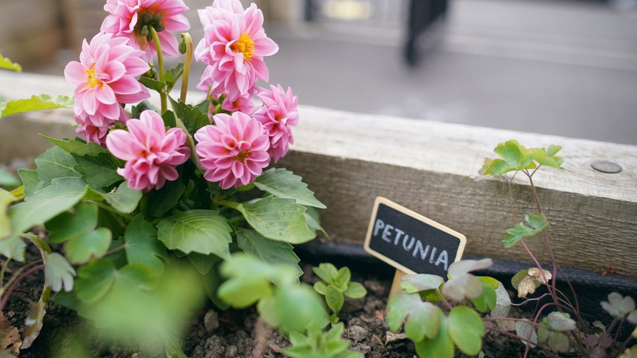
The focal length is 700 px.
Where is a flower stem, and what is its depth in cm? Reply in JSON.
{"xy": [160, 66], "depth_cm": 46.5}
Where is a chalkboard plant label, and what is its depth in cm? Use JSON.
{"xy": [411, 240], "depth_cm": 49.0}
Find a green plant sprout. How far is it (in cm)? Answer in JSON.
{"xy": [336, 287], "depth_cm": 49.0}
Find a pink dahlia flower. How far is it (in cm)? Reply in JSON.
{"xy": [232, 48], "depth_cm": 44.2}
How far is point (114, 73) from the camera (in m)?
0.420
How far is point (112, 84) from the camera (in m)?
0.425
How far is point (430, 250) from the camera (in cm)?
48.0
